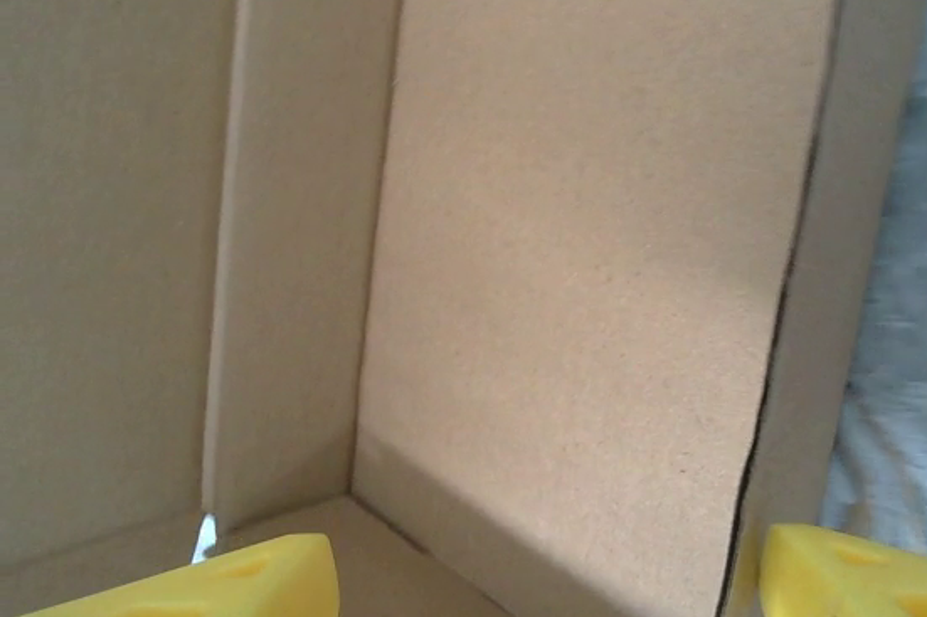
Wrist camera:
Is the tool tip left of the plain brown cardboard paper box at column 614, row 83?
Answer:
yep
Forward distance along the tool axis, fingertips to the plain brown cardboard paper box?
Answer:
In the pointing direction, the distance still to close between the jaws and the plain brown cardboard paper box is 82 mm.
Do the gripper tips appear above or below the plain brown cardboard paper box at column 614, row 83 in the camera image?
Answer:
In the camera image, the gripper tips are below the plain brown cardboard paper box at column 614, row 83.
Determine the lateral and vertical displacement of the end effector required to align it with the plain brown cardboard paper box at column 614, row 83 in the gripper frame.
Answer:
In the gripper frame, pointing the fingers straight at the plain brown cardboard paper box at column 614, row 83 calls for a shift of 15 mm right and 56 mm up.
